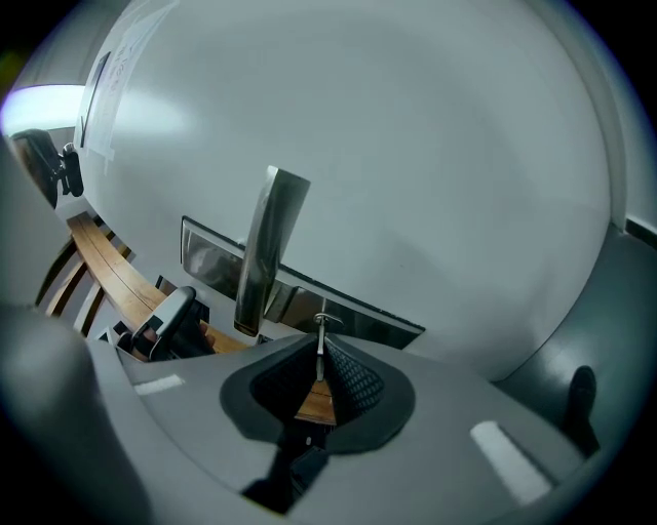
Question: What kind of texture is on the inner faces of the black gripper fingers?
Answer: A bumpy, grid-like texture

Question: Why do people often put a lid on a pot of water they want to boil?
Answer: The lid keeps heat in, so the water boils sooner.

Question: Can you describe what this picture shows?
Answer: A wide fisheye view shows a grey gripper in front of a pale door with a shiny metal handle, with some wooden furniture off to the left.

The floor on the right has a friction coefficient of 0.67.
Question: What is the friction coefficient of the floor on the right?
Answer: The floor's friction coefficient is 0.67.

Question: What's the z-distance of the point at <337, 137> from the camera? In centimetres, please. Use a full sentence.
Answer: The point at <337, 137> appears at a camera distance of 10.2 centimeters.

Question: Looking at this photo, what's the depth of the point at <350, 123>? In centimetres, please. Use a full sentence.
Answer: The range from the camera to the point at <350, 123> is 9.6 centimeters.

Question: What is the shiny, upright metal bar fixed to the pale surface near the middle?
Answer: It is a door handle.

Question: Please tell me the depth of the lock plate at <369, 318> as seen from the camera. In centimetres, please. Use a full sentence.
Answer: From the viewpoint of this photo, the lock plate at <369, 318> is 15.6 centimeters away.

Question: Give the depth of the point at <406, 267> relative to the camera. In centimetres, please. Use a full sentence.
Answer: From where the picture was taken, the point at <406, 267> is about 13.7 centimeters away.

